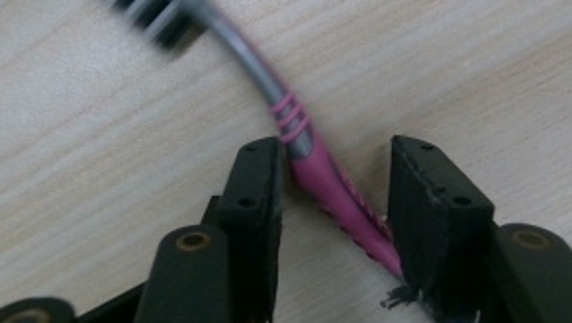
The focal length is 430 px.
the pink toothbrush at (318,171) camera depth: 10 centimeters
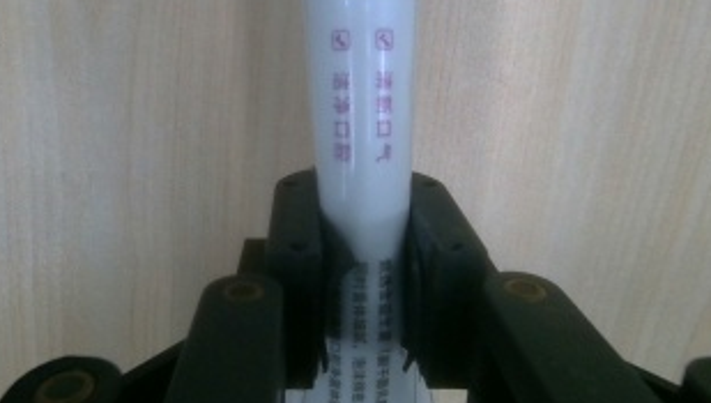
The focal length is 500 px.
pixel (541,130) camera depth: 15 centimeters
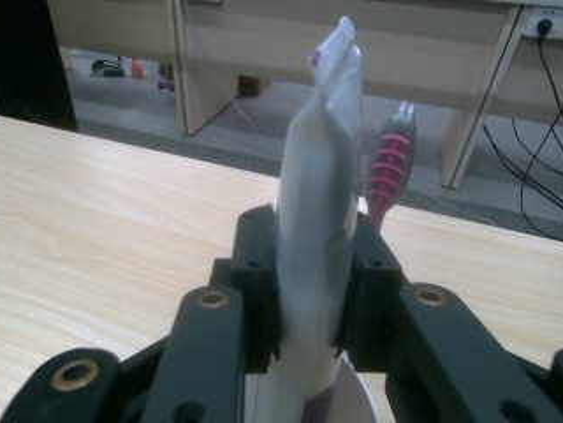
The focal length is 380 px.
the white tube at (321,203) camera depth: 7 centimeters
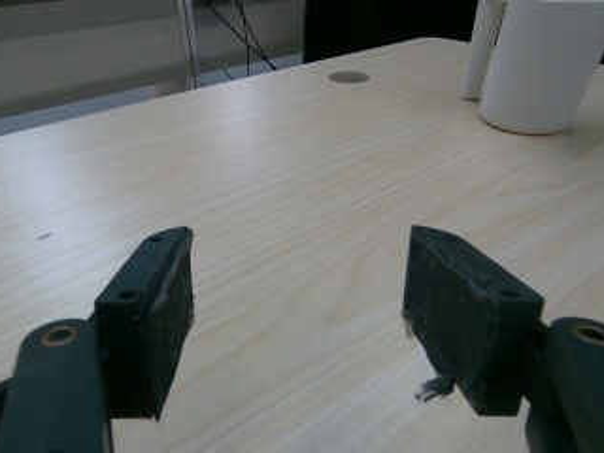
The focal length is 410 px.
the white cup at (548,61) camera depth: 31 centimeters
